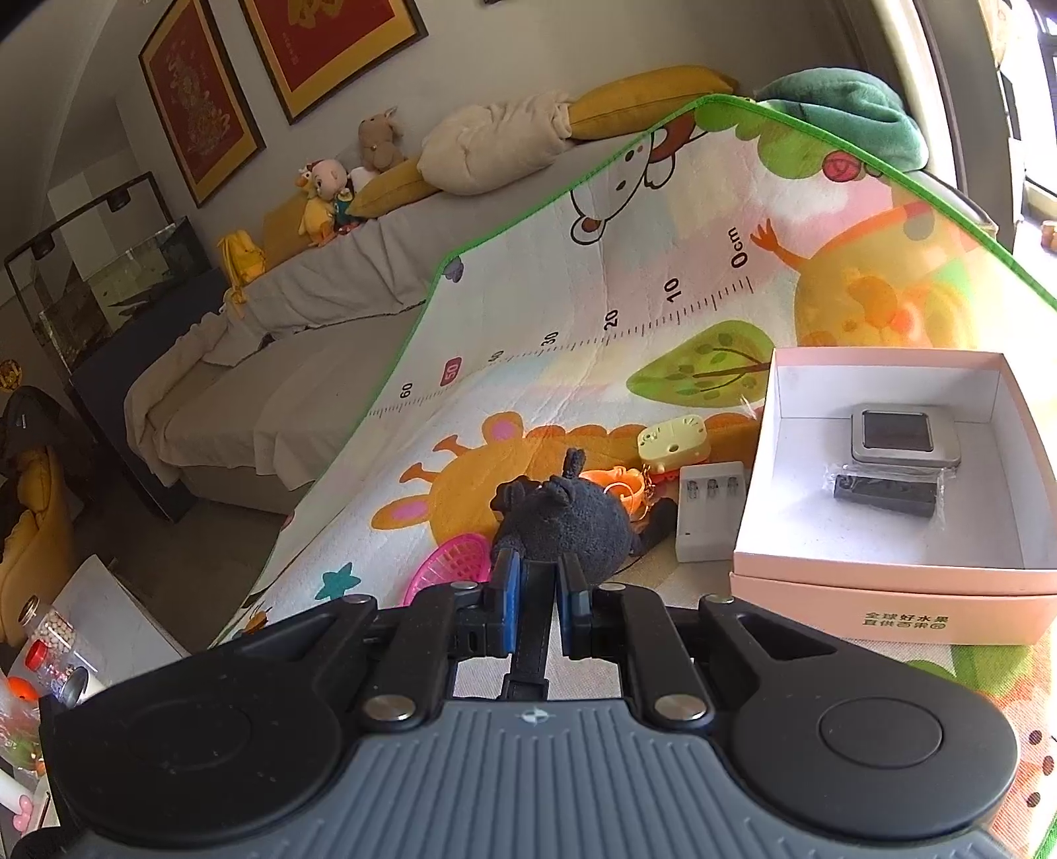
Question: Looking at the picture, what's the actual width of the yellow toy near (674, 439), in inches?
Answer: approximately 2 in

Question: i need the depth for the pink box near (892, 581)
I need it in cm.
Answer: approximately 18 cm

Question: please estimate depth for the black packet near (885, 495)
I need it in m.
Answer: approximately 0.26 m

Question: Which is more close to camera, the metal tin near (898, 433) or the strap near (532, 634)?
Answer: the strap

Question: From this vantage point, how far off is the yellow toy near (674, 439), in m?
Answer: approximately 0.37 m

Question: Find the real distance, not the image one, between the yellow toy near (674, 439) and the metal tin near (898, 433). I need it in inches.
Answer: approximately 7 in

